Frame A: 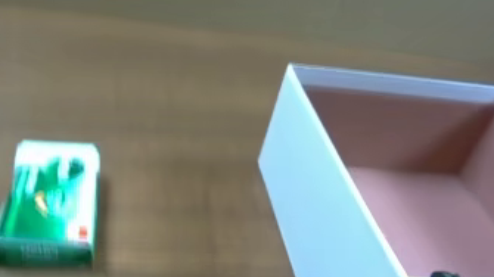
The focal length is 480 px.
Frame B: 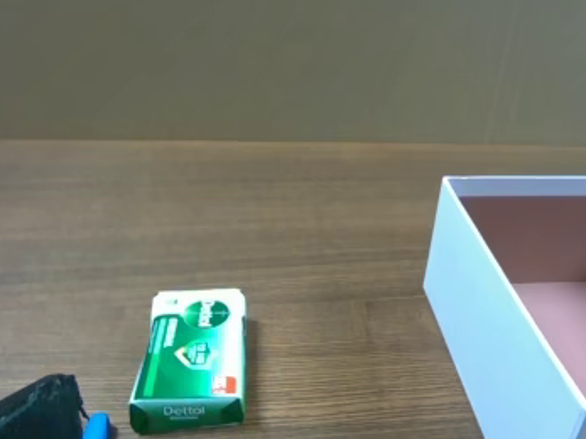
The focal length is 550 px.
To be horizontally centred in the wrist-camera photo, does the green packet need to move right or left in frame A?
right

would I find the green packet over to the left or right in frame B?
left

